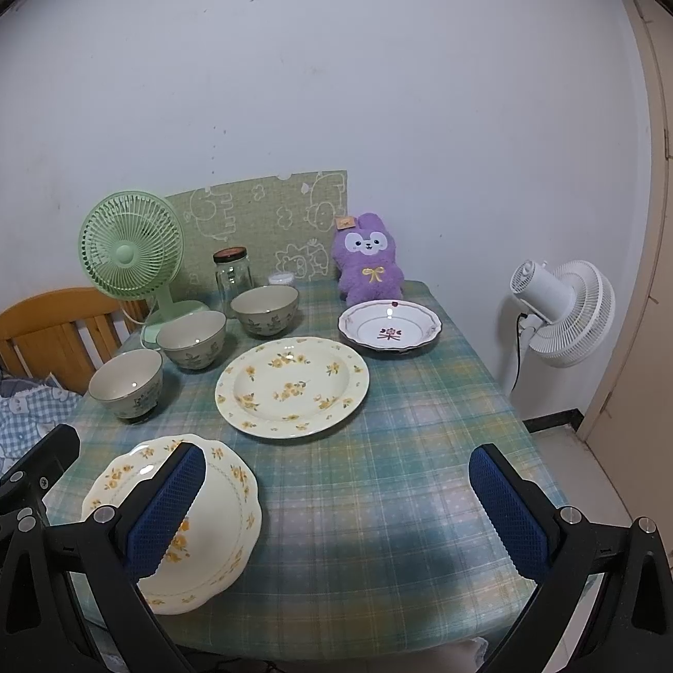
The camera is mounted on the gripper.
Pushing it away from the image centre, which direction does the white clip fan at 570,300 go: right or left?
Answer: right
If the image were mirrored left-to-right, which side would the green fan at 130,234 be on relative to the white clip fan at 570,300, left or right?
Answer: right
In a left-right flipped copy of this picture, which side would the green fan at 130,234 be on relative to the purple plush toy, left or right?
Answer: right
